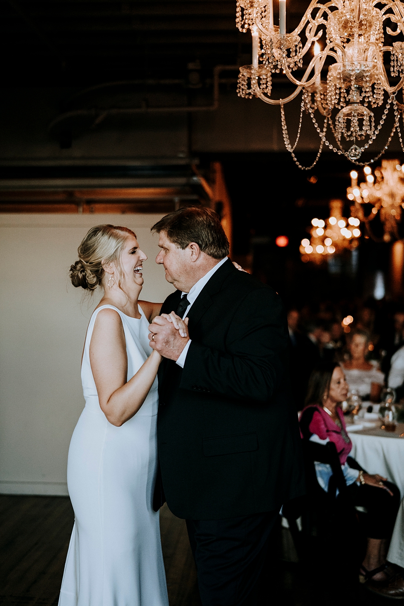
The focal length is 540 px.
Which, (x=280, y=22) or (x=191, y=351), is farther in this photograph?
(x=280, y=22)

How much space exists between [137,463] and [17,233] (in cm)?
313

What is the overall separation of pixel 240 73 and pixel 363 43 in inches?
25.6

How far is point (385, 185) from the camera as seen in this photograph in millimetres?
7230

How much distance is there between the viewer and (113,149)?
4965mm

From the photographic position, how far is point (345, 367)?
5500 millimetres

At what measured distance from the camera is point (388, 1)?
2.62 m

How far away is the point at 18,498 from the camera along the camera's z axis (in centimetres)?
456

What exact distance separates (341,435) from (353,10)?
2.41 m

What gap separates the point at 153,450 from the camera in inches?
87.7

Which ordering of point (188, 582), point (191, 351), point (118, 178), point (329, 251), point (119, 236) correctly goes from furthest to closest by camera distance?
point (329, 251) > point (118, 178) > point (188, 582) > point (119, 236) > point (191, 351)

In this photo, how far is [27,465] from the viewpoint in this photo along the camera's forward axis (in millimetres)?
4676

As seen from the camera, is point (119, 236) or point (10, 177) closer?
point (119, 236)

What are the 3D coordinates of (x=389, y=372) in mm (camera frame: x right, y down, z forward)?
(2021, 749, 5789)

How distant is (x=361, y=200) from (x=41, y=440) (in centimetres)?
553

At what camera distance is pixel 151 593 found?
2207 millimetres

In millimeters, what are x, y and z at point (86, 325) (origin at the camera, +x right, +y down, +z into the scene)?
(-1003, 198, 4656)

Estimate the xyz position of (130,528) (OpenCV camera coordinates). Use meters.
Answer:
(-0.28, 0.88, 2.11)

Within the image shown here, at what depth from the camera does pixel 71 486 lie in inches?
86.6

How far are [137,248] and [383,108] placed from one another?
370 centimetres

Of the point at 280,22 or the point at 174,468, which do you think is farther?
the point at 280,22

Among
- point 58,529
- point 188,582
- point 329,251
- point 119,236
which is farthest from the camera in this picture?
point 329,251

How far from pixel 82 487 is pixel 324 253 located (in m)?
13.4
